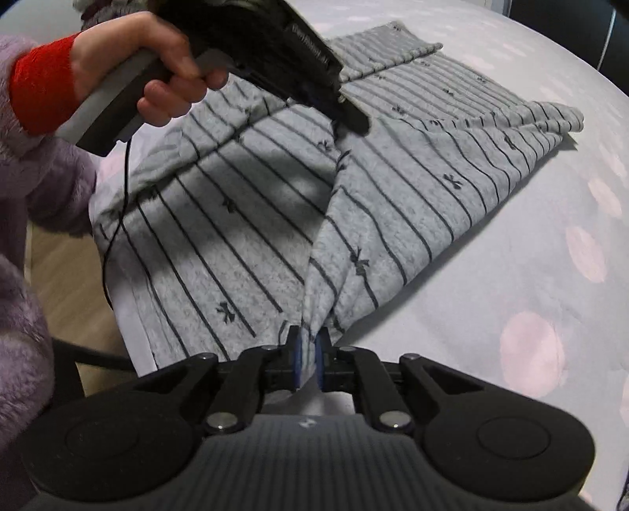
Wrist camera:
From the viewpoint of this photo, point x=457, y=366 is 18.2 centimetres away.
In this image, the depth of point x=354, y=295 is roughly 18.6 centimetres.
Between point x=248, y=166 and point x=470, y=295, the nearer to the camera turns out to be point x=470, y=295.
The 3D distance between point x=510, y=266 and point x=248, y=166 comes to 26.8 centimetres.
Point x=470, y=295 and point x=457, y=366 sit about 5.8 centimetres from each other.
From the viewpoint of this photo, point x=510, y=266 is 21.3 centimetres away.
